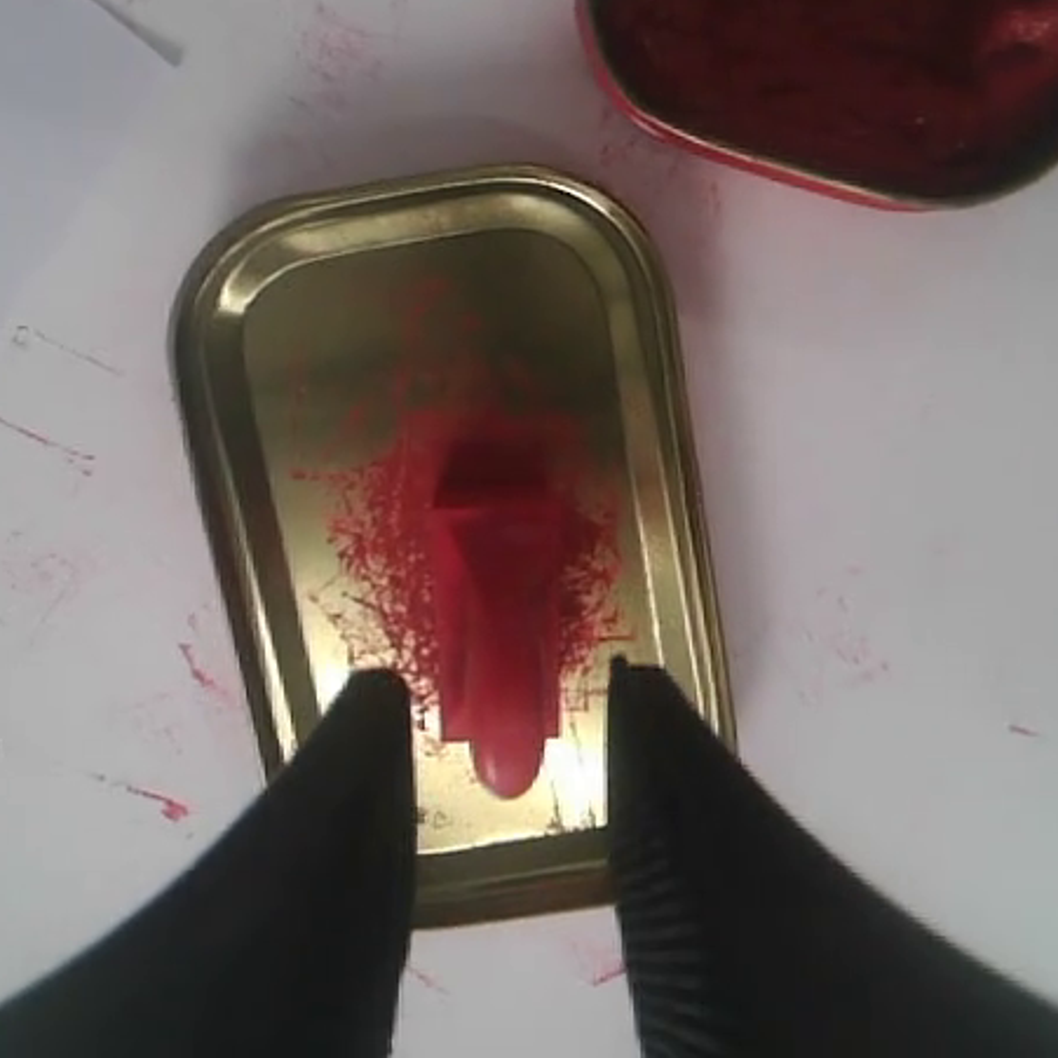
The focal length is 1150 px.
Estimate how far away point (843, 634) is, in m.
0.212
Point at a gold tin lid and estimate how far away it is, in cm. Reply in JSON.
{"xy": [214, 402], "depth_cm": 20.0}
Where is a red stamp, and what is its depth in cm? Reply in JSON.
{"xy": [500, 611], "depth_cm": 17.9}
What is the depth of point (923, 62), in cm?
18.4
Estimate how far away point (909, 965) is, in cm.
6.8
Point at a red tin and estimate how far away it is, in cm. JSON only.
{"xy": [848, 48], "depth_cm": 18.3}
